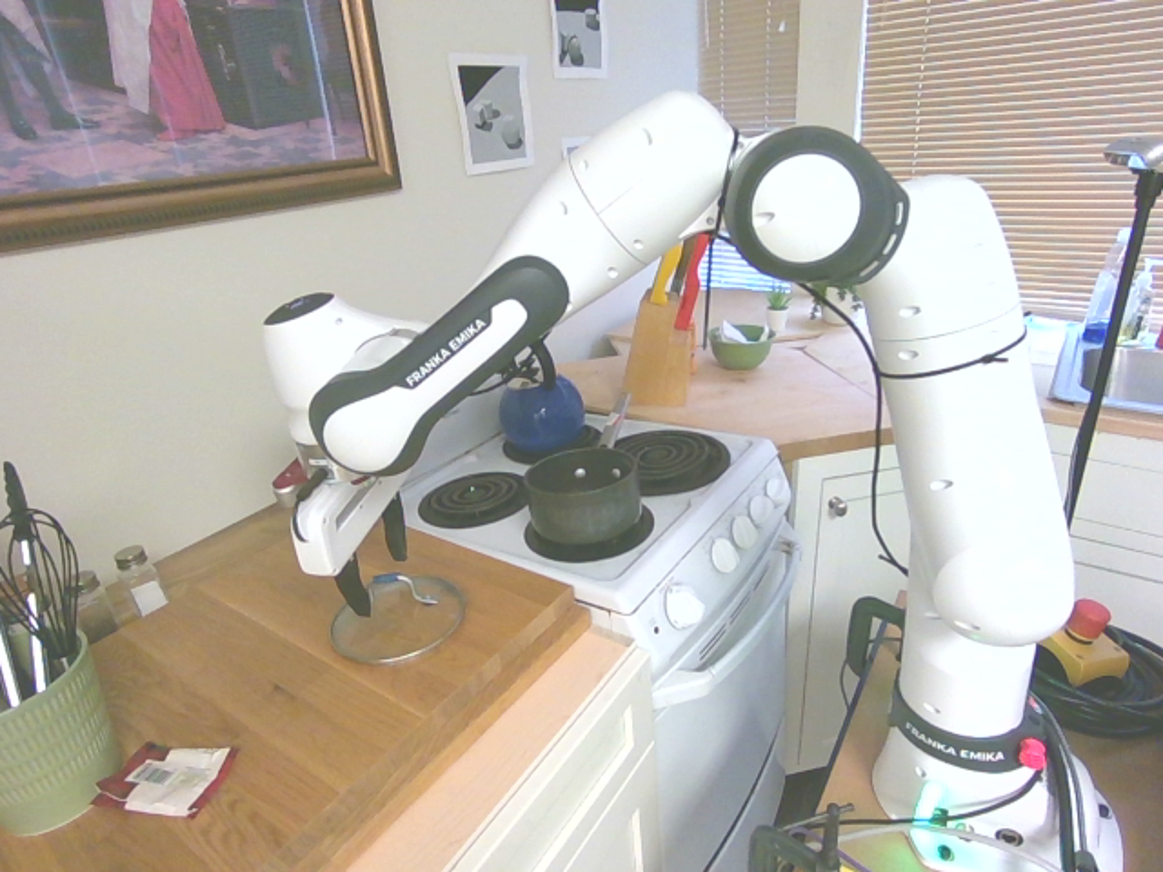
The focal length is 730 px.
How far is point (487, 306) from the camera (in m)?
0.569
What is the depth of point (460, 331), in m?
0.576
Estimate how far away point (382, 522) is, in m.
0.874
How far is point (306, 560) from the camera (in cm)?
72.7
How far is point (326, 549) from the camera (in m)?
0.720
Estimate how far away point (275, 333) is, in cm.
67.2
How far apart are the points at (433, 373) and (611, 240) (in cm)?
17.6
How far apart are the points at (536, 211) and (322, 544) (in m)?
0.381
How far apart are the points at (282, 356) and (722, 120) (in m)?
0.434
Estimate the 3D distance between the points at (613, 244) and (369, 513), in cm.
41.1
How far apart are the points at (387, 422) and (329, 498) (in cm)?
16.8
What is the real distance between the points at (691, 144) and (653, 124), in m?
0.033
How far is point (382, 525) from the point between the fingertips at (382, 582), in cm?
6.6
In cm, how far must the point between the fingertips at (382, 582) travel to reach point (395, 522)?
7.3
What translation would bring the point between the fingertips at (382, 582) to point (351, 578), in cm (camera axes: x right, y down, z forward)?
-1.2, -2.0, -7.9
